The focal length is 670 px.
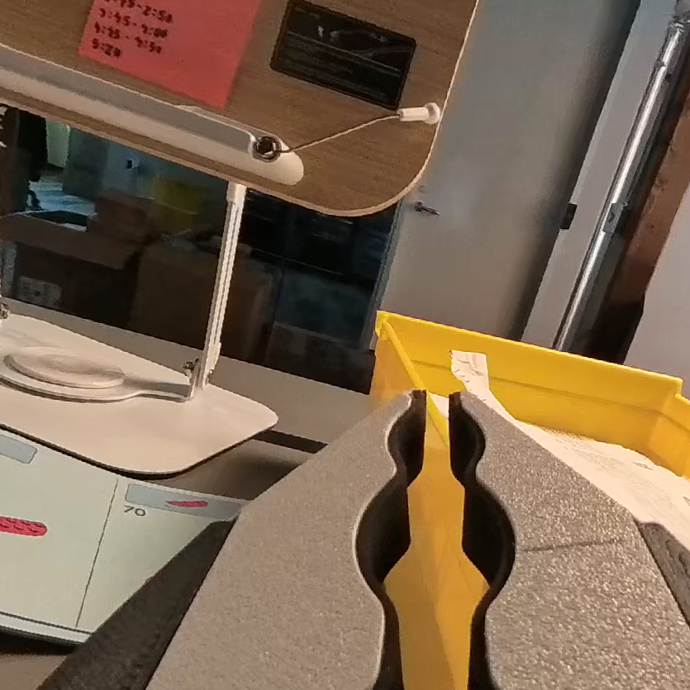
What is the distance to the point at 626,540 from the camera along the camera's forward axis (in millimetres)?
84

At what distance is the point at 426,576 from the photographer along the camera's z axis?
8.28 inches

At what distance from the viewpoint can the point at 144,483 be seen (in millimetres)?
331

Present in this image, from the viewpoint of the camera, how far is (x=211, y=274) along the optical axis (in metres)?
2.926

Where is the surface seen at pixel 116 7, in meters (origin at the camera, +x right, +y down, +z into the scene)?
(-0.110, -0.166, 0.398)

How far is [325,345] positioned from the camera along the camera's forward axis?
3921 mm

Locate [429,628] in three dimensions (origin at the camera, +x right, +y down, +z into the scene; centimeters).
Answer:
(2.7, 9.0, 19.6)

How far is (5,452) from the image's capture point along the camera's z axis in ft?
0.988

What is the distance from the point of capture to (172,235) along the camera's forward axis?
3457 mm

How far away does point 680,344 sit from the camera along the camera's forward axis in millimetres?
4564

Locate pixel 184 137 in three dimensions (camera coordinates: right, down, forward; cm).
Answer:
(-7.5, -9.8, 37.2)

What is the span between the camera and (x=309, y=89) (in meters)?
0.387
